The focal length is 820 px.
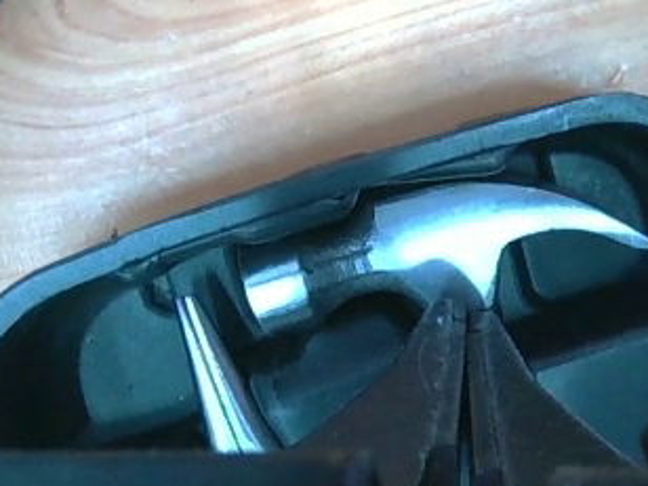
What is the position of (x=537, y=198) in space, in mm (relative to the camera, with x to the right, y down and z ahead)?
(38, -8, 141)

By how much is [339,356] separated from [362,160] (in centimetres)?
3.7

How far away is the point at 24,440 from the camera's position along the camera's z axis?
0.160 m

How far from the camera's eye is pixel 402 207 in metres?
0.145

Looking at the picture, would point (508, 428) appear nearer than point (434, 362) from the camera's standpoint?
Yes

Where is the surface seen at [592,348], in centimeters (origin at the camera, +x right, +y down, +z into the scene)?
(4.9, 1.9, 14.5)

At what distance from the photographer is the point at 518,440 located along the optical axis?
8.3 cm

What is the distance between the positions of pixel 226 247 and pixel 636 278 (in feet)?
0.256

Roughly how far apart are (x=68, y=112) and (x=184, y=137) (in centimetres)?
2.2

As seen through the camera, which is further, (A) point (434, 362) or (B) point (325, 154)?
(B) point (325, 154)

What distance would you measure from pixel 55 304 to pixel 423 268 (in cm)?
6.3

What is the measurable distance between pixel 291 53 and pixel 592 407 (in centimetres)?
8.9

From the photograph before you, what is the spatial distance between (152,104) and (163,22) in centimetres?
1.6

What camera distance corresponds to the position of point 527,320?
155mm

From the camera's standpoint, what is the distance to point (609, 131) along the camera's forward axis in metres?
0.142

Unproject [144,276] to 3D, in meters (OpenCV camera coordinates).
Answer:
(-0.033, 0.006, 0.160)

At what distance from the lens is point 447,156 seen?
136 mm

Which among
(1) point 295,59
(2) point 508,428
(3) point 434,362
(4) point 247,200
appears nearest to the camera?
(2) point 508,428

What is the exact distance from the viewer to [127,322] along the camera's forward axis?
16.8 cm

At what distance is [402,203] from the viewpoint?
0.478ft

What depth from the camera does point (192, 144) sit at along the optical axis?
0.546ft

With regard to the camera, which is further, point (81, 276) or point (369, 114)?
point (369, 114)

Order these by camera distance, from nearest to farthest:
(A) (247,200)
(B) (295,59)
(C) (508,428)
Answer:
1. (C) (508,428)
2. (A) (247,200)
3. (B) (295,59)
